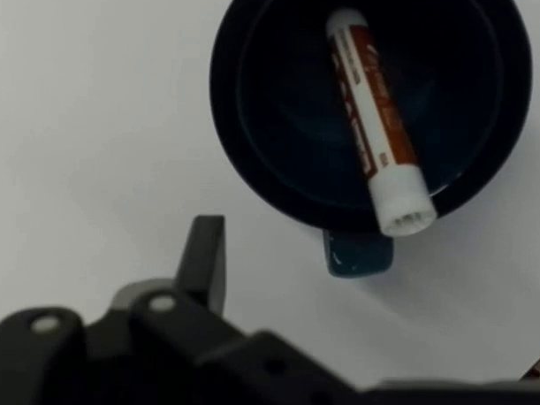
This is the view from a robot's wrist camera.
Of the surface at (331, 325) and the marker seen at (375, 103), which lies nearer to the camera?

The marker seen at (375, 103).

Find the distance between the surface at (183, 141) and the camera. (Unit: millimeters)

~306mm.

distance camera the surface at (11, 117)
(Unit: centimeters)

~30.6cm.

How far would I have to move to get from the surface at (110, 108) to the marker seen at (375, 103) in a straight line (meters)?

~0.141m.

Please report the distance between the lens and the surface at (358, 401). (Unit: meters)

~0.086m.

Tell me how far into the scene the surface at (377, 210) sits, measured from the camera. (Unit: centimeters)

~20.4cm.

